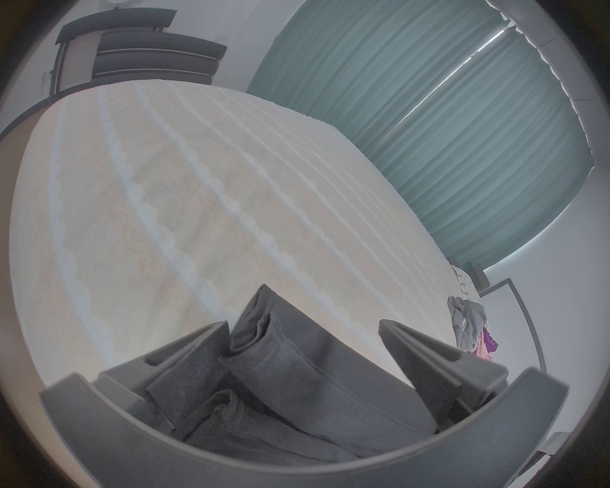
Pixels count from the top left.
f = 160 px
<question>how far away is the point at [221, 254] from the point at [243, 125]
(A) 11.4 in
(B) 17.6 in
(C) 27.3 in</question>
<answer>A</answer>
<question>Estimate how far the point at [349, 340] lies from the point at [386, 156] in the physical scene.
(A) 93.1 in
(B) 62.6 in</question>
<answer>B</answer>
<question>Give me the depth of the point at [422, 149].
(A) 76.0 in
(B) 14.5 in
(C) 25.2 in
(D) 43.7 in</question>
<answer>D</answer>
<question>I need to know which of the point at [349, 340] and the point at [296, 185] is farther from the camera.
(A) the point at [296, 185]
(B) the point at [349, 340]</question>
<answer>A</answer>
<question>does the point at [243, 125] exceed 20 in in distance from the camera
(A) Yes
(B) No</question>
<answer>B</answer>
<question>Estimate the true distance between the point at [416, 116] and the point at [296, 185].
(A) 384.9 in
(B) 113.5 in
(C) 209.0 in
(D) 61.6 in</question>
<answer>D</answer>
<question>Give the depth of the point at [386, 156] relative to the camera.
(A) 72.9 in
(B) 50.3 in</question>
<answer>B</answer>
